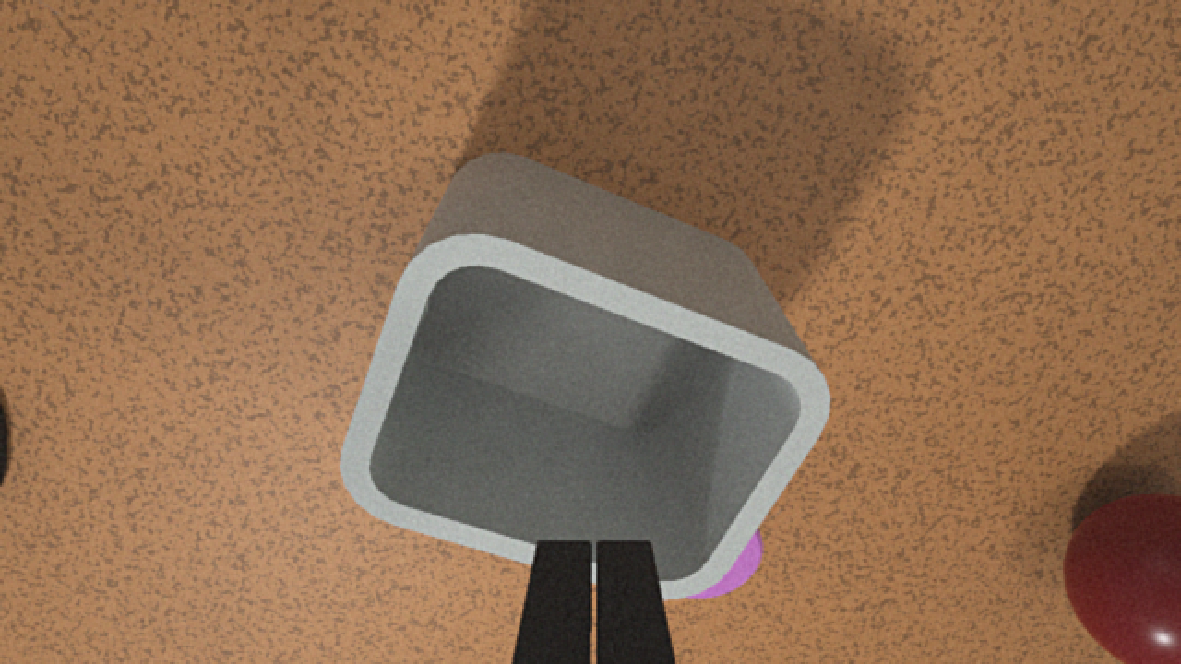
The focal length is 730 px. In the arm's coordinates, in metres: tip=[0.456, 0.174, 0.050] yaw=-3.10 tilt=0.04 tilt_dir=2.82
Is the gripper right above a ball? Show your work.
Ball: pixel (1130, 578)
Where the gripper would land: (578, 273)
Offset right in the picture ≈ 0.184 m
Offset up in the picture ≈ -0.098 m
Picture right, in the arm's axes = (cos(yaw), sin(yaw)) = (cos(-3.10), sin(-3.10)) = (-0.999, -0.042)
Picture up, in the arm's axes = (-sin(yaw), cos(yaw)) = (0.042, -0.999)
Move = offset right * picture right + offset up * picture up = 0.184 * (-0.999, -0.042) + (-0.098) * (0.042, -0.999) = (-0.188, 0.090) m
New position = tip + move = (0.456, 0.174) + (-0.188, 0.090) = (0.268, 0.264) m
Distance to move = sqrt((-0.188)^2 + 0.090^2) = 0.208 m
Lined up (within 0.02 m)? 0.208 >= 0.02, so no
